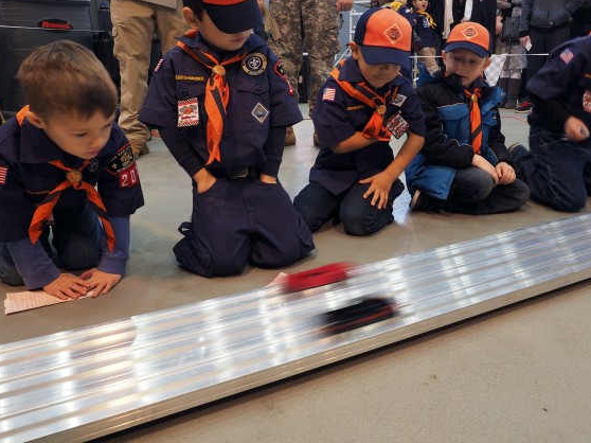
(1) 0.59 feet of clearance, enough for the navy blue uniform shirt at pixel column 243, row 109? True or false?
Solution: false
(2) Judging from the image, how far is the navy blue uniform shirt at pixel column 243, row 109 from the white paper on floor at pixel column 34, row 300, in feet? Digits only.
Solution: 2.5
